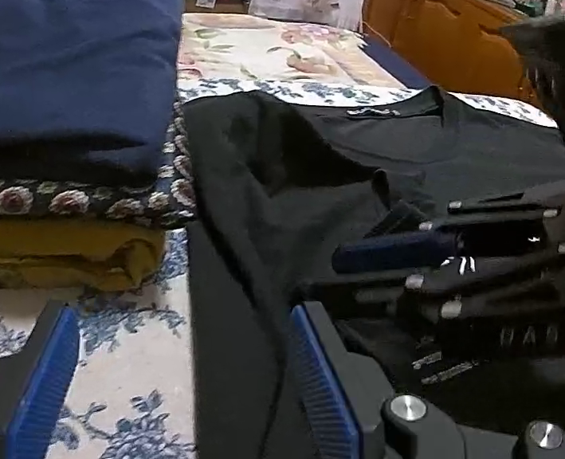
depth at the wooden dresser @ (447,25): 183.8 cm
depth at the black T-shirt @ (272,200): 28.6 cm
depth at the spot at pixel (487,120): 48.7 cm
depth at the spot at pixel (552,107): 12.2 cm
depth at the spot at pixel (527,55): 12.3 cm
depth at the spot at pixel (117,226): 19.6 cm
